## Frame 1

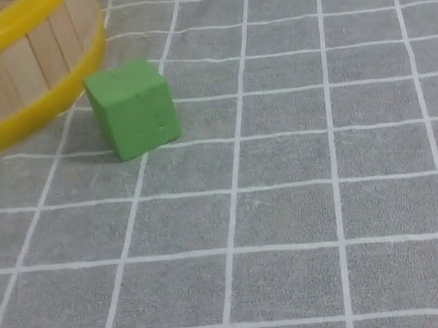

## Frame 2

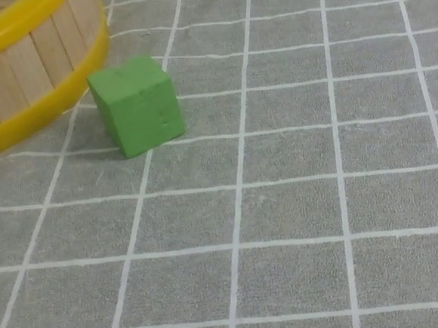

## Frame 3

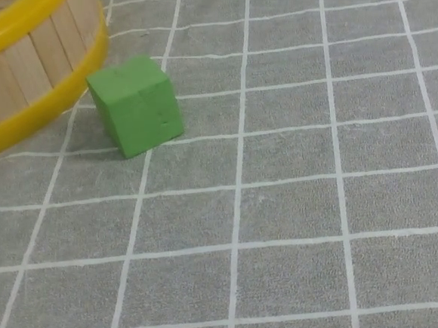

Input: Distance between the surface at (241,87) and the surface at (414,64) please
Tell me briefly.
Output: roughly 0.098 metres
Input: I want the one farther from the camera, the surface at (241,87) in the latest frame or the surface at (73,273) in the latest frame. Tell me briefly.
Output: The surface at (241,87) in the latest frame, by depth.
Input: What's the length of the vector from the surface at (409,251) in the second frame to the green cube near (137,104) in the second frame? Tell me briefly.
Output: Around 0.152 metres, point to point.
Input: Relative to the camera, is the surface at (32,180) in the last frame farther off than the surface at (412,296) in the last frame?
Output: Yep
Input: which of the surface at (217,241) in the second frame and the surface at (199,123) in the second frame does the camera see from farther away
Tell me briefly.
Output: The surface at (199,123) in the second frame.
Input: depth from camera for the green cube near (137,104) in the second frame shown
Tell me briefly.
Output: Estimated at 0.345 metres.
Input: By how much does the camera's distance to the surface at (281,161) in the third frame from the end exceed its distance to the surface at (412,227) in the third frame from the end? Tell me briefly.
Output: The gap is 0.048 metres.
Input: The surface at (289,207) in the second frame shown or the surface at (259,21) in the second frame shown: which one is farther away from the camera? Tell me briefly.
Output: The surface at (259,21) in the second frame shown is more distant.
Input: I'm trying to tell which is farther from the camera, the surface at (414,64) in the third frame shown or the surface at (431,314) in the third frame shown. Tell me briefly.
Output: The surface at (414,64) in the third frame shown is deeper.
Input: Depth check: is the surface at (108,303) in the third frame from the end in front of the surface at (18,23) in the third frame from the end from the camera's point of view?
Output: Yep
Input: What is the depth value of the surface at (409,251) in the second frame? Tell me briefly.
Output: Depth: 0.279 metres.
